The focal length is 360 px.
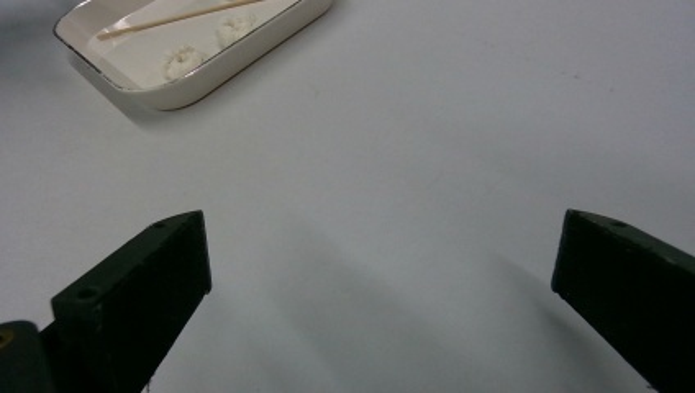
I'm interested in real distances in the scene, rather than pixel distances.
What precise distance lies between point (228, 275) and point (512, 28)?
18.1cm

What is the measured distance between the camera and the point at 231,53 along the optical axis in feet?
0.593

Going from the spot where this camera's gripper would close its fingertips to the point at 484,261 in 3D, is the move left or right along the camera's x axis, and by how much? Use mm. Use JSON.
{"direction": "right", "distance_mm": 35}

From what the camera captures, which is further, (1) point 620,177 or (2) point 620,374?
(1) point 620,177

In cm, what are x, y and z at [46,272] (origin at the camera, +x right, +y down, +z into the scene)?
(-11.6, 3.0, 13.7)

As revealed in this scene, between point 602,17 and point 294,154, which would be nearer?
point 294,154

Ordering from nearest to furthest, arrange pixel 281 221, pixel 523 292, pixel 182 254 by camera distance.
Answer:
pixel 182 254 → pixel 523 292 → pixel 281 221

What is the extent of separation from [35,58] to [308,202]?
254 millimetres

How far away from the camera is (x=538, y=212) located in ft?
0.394

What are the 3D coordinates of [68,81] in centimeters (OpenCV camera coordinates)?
(-17.6, -7.3, 22.4)

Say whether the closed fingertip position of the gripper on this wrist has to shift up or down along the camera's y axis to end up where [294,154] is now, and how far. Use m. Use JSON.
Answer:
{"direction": "up", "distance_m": 0.024}

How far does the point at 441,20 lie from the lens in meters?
0.197

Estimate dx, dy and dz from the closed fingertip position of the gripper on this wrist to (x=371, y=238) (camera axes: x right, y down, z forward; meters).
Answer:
(0.000, 0.008, 0.012)

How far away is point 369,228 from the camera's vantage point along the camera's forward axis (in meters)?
0.127

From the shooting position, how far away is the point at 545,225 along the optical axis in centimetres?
11.7

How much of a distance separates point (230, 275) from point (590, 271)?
0.105m

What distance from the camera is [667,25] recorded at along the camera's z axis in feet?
0.544

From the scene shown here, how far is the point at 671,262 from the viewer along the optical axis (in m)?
0.060

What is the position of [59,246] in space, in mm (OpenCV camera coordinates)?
(-117, 21, 144)

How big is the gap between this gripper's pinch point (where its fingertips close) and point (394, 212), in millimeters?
19

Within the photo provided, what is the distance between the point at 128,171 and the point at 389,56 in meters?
0.139

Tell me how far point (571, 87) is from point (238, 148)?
0.486ft

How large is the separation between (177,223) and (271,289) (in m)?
0.050

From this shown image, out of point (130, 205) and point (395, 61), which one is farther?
point (395, 61)

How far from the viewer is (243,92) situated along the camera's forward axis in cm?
18.7

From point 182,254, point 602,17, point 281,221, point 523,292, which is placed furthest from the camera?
point 602,17

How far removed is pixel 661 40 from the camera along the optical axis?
16.1 centimetres
